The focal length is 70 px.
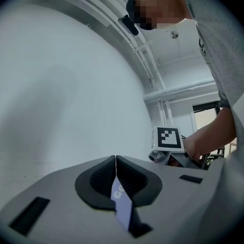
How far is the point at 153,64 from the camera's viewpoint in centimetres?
124.0

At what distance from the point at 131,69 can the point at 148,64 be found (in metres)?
0.507

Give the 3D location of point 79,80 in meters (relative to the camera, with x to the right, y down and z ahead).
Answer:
(-0.263, -0.268, 0.372)

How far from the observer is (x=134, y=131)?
91.5 centimetres

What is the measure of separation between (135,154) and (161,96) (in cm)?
122.8

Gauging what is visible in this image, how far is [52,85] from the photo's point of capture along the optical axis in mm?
238

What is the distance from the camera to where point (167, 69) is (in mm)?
1492

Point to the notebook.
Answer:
(121, 204)

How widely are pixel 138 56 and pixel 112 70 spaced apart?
83.4cm

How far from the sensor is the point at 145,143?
120.2cm

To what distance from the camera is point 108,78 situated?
2.029 feet

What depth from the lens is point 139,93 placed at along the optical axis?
4.311 feet

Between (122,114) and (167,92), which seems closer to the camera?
(122,114)

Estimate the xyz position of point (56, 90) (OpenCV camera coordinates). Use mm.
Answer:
(-320, -156, 254)

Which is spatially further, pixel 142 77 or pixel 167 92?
pixel 142 77

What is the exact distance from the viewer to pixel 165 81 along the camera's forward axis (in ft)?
4.975

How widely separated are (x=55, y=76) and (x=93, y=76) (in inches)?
10.95

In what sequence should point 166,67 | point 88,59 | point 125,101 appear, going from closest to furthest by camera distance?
1. point 88,59
2. point 125,101
3. point 166,67
